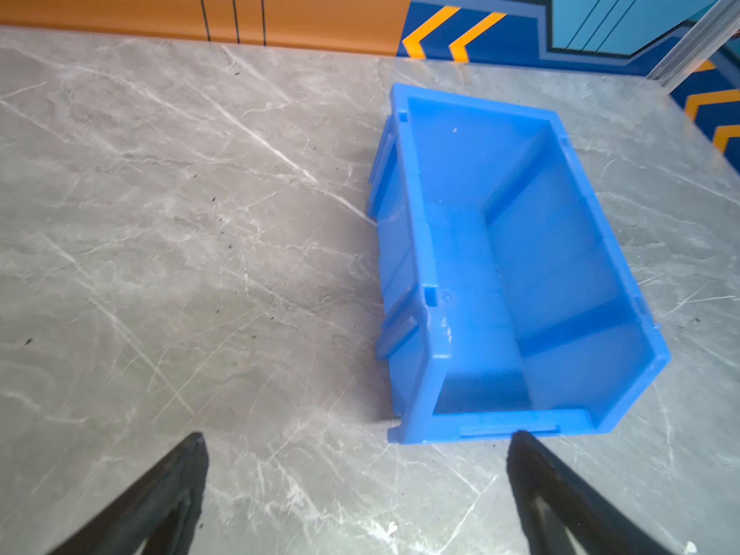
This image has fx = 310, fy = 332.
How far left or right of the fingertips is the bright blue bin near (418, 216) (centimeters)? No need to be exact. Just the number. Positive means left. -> -4
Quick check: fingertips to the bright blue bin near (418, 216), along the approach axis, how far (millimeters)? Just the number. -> 123
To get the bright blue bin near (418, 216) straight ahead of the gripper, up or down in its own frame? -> up
